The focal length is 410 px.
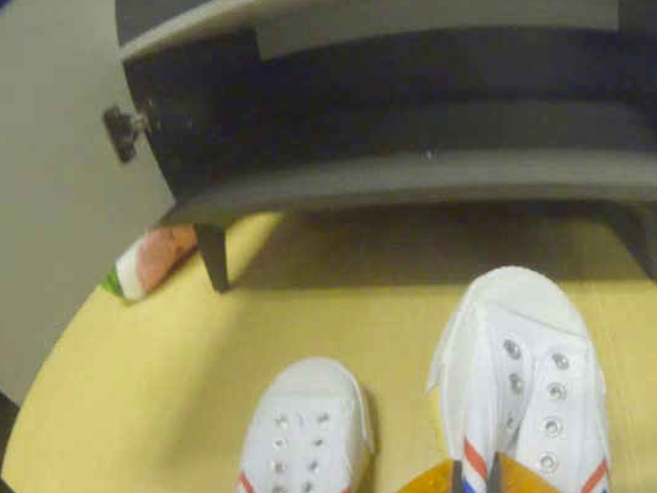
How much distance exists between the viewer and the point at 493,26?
0.424 m

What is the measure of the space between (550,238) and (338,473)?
327mm

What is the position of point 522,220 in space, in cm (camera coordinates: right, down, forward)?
(21.2, -3.8, 40.2)

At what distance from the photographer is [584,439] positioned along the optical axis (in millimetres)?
107

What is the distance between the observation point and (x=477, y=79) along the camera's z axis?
470mm

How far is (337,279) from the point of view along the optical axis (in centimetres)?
39.9

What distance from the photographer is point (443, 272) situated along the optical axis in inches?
14.23

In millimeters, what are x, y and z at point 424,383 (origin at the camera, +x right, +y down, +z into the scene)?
(66, 112, 263)

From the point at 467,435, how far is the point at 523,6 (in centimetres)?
55.4

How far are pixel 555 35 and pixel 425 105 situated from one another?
0.690ft

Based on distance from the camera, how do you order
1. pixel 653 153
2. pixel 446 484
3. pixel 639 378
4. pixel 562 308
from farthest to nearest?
pixel 653 153, pixel 639 378, pixel 562 308, pixel 446 484

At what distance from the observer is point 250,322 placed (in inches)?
15.11

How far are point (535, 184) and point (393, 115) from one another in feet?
0.888

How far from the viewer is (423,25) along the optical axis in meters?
0.459

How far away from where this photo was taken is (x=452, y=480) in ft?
0.339

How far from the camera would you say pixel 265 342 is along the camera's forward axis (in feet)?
1.158

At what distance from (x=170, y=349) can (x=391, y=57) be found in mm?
490

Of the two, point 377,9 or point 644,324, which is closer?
point 644,324

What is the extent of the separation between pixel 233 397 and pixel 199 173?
0.268m

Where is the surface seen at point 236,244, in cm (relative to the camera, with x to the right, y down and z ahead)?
(-12.7, -0.6, 53.2)

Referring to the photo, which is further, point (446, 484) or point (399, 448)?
point (399, 448)

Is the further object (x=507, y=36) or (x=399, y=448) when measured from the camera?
(x=507, y=36)

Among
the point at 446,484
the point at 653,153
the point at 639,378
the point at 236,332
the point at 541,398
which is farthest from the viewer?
the point at 236,332
